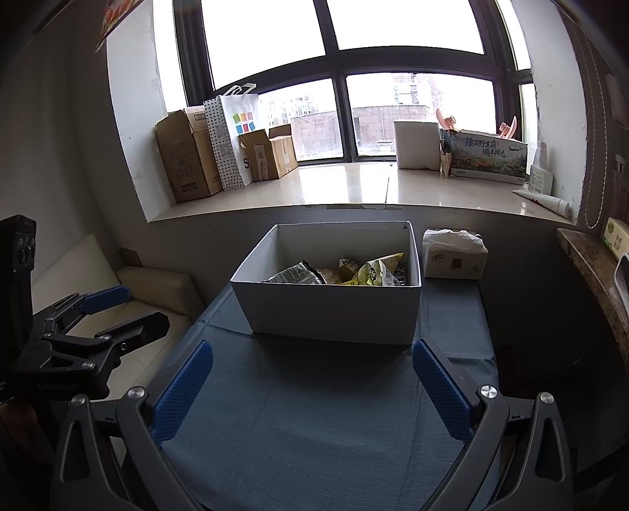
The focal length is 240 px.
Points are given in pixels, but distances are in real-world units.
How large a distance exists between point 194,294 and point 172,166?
0.57m

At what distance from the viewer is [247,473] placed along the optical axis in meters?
0.22

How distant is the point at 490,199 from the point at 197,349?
67.7cm

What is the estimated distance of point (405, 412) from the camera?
0.26 meters

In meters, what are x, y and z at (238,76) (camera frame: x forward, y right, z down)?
(0.892, -0.364, -0.990)

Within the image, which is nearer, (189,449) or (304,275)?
(189,449)

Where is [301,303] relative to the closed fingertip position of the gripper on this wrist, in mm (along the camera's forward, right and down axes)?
(226, -13, 10)

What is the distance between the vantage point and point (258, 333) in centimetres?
43.2

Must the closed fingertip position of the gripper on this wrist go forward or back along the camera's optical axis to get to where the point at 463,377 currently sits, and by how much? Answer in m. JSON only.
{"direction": "back", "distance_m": 0.056}

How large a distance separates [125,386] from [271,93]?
1.40m

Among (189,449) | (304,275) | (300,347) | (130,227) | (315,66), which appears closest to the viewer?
(189,449)

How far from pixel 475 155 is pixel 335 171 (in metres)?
0.51

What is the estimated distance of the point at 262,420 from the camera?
290 millimetres

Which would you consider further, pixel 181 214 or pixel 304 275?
pixel 181 214

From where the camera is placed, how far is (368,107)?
838mm

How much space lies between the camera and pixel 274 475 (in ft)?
0.72

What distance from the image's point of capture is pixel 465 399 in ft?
0.21

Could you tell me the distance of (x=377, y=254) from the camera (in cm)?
49.7

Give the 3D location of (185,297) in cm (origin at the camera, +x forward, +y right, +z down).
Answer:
(90.4, -51.4, 10.7)

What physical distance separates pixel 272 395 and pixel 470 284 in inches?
17.27

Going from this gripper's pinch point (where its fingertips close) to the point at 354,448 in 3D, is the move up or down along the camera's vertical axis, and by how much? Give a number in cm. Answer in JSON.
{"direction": "down", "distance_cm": 18.3}

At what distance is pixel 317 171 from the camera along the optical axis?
88.0 cm

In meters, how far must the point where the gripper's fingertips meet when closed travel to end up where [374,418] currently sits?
0.23

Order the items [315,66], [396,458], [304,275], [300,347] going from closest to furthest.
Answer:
1. [396,458]
2. [300,347]
3. [304,275]
4. [315,66]

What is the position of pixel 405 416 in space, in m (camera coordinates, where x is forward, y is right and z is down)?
(0.260, 0.126, 0.190)

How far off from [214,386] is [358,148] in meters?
1.04
